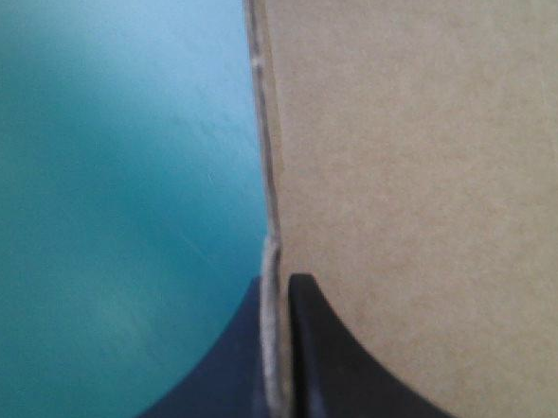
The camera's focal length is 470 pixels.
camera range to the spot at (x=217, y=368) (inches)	3
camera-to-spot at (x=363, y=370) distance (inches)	3
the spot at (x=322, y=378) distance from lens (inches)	3
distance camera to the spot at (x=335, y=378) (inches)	3
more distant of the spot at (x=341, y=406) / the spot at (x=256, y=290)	spot at (x=256, y=290)
